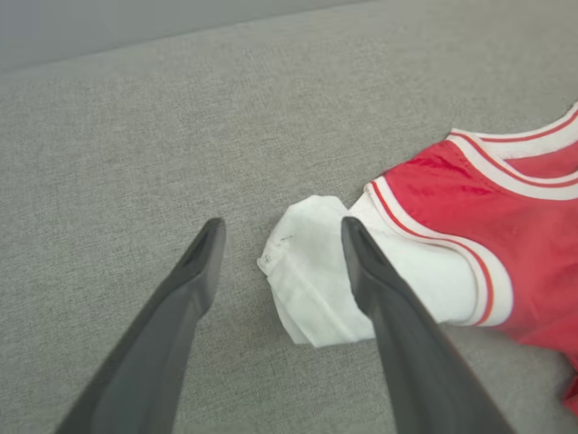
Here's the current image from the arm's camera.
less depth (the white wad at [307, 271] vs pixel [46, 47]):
The white wad at [307, 271].
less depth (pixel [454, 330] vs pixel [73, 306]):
Pixel [73, 306].
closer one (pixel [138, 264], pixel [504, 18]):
Pixel [138, 264].
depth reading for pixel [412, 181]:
21cm.
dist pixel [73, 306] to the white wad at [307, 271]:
14cm.
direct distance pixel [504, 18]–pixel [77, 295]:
44cm.
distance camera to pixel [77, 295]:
16cm.
